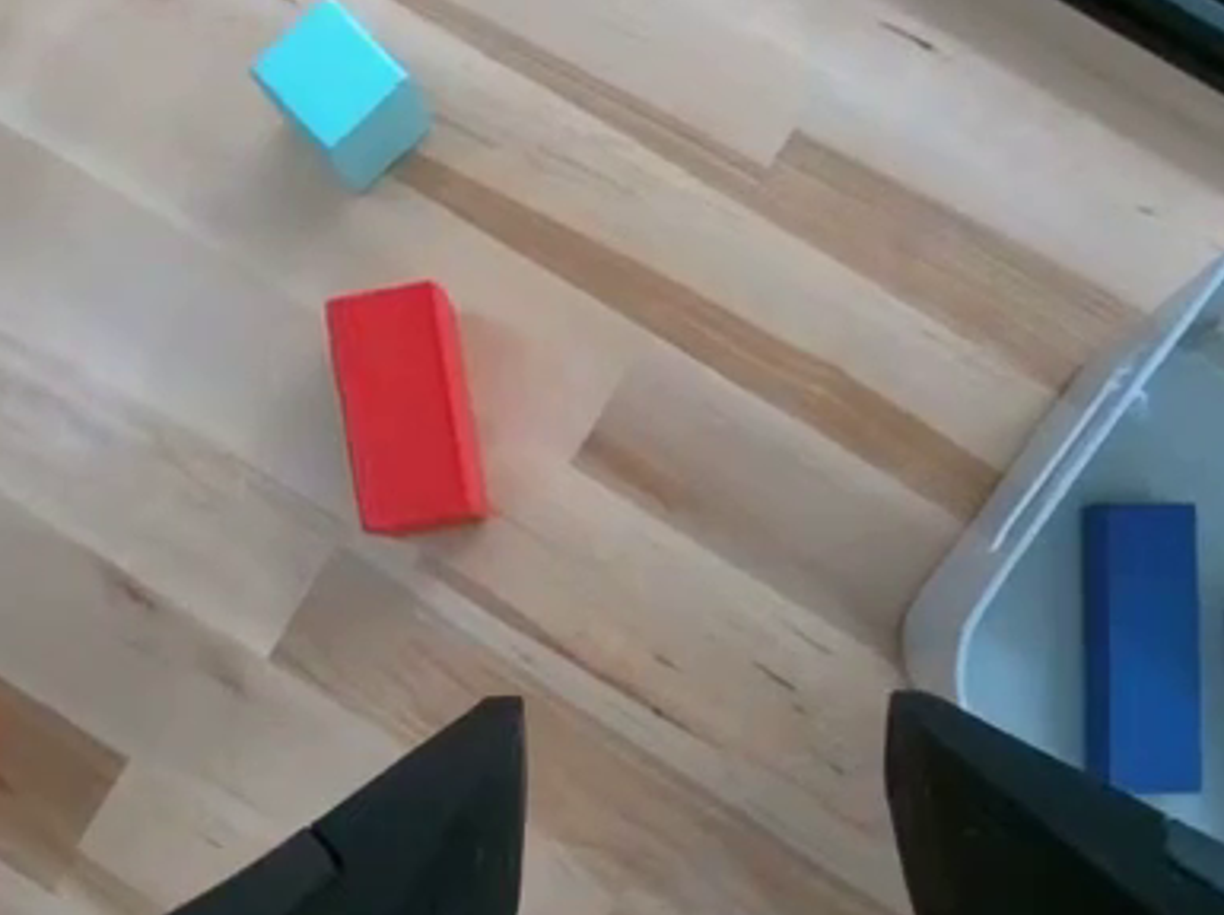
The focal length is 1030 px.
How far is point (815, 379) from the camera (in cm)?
29.0
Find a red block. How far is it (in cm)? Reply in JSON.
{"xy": [398, 370], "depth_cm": 26.1}
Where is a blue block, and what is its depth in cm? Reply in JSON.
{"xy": [335, 81], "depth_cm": 26.3}
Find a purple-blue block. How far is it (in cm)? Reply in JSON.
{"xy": [1142, 586], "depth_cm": 26.8}
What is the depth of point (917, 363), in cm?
29.0
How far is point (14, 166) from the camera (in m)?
0.295
